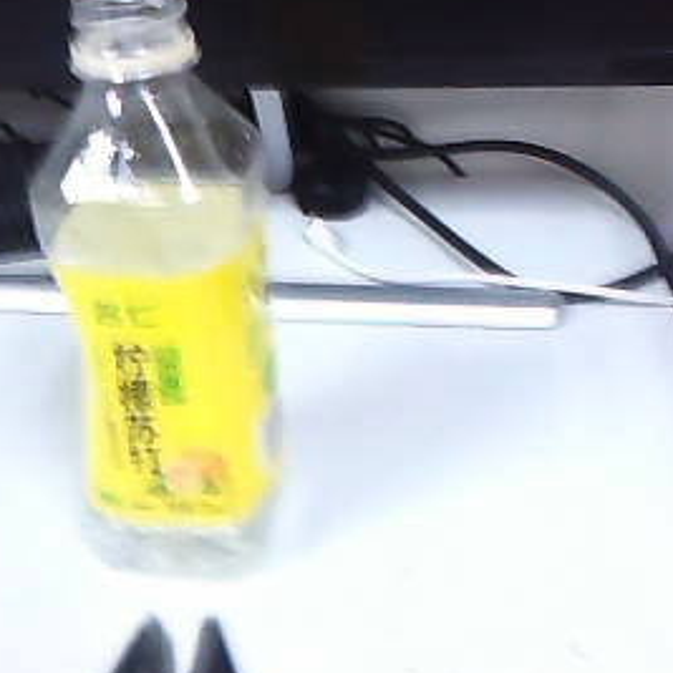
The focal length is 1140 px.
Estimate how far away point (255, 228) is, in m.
0.30
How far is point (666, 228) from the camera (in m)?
0.59
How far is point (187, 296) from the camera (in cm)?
29.0
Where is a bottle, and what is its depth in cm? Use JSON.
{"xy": [144, 190], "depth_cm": 28.7}
